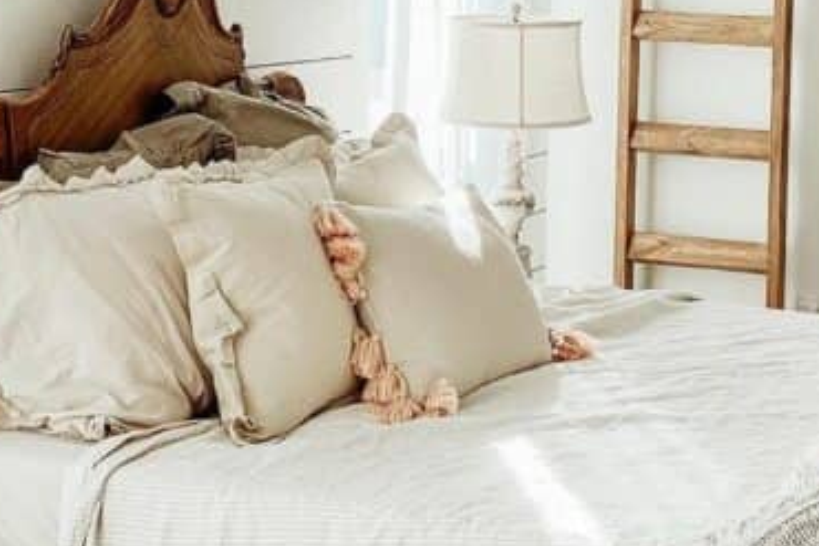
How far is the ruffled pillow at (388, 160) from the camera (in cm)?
321.7
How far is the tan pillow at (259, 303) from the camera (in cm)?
250.8
